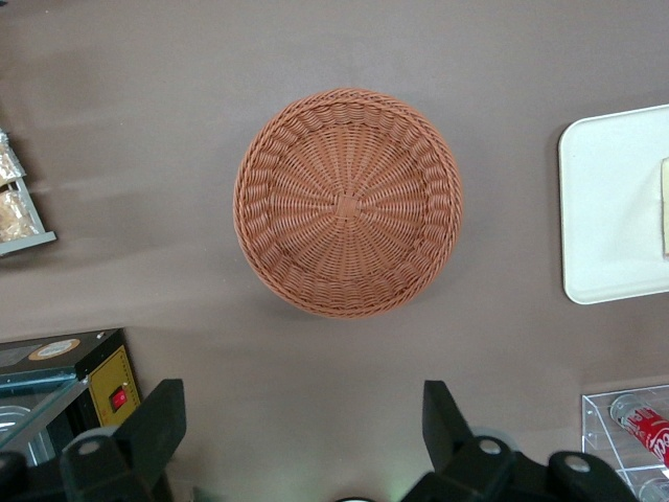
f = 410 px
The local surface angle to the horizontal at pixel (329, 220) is 1°.
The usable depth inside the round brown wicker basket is 0.047 metres.
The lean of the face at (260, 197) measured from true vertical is 35°.
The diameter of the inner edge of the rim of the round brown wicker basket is 0.274 metres.
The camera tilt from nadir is 13°.
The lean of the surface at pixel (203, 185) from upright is 90°.
